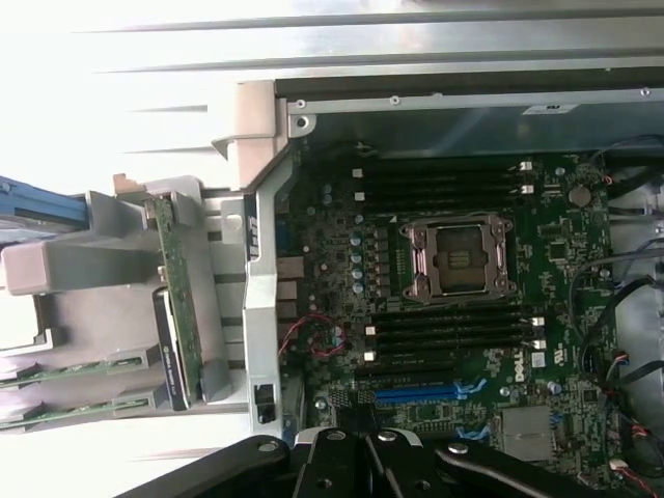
- Report the depth value at pixel (147, 334). Answer in cm. Just the number.
= 36.7
- how far away is pixel (269, 47) from the camera in this shot
Answer in cm. Just the number.
= 38.4
- What depth would a depth sensor at the camera report for pixel (585, 251)? Answer in cm. Just the number.
= 36.8
- Is pixel (116, 379) less than 20 centimetres away from where the picture was taken? (yes/no)
= No.
